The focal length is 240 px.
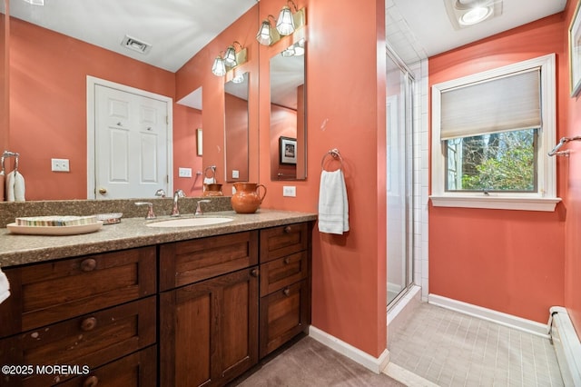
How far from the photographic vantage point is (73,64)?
47.8 inches

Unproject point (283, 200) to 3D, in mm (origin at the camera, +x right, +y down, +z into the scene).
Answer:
(-53, 53, 1889)

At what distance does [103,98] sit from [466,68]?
2.70 metres

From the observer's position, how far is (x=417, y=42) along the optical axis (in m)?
2.02

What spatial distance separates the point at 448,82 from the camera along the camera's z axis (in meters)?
2.16

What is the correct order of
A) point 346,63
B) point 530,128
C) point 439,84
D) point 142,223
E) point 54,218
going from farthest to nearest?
point 439,84
point 530,128
point 346,63
point 142,223
point 54,218

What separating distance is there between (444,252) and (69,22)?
3042 millimetres

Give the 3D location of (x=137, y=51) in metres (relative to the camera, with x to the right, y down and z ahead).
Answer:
(-0.91, -0.84, 1.43)

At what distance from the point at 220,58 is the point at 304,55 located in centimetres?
69

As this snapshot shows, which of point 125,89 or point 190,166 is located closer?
point 125,89

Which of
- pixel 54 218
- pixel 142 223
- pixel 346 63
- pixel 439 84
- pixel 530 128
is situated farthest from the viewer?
pixel 439 84

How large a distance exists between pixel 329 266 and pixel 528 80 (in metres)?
2.04

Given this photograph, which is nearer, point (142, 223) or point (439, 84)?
point (142, 223)

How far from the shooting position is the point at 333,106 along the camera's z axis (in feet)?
5.18

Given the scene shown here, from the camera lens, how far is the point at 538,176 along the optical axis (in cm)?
180

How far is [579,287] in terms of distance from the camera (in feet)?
4.38

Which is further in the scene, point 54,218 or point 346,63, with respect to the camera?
point 346,63

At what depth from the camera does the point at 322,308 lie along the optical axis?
1.66 m

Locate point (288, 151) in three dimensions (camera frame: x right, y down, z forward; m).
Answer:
(-0.02, -0.32, 1.85)

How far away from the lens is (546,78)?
1.73 metres

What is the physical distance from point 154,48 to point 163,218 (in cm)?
106

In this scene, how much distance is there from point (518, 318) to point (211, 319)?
2.24m

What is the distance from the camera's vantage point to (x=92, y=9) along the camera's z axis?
1.27 m
